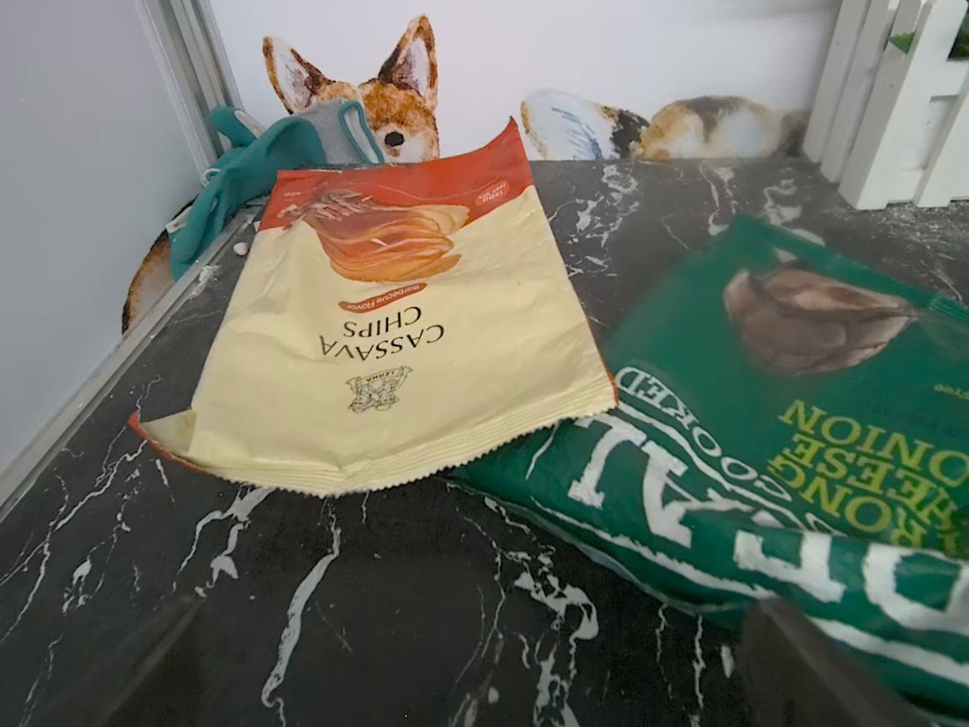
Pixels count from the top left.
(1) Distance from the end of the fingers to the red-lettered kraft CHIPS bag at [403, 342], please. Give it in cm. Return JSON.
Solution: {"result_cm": 19.6}
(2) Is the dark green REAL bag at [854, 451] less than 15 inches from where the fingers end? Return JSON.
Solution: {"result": true}
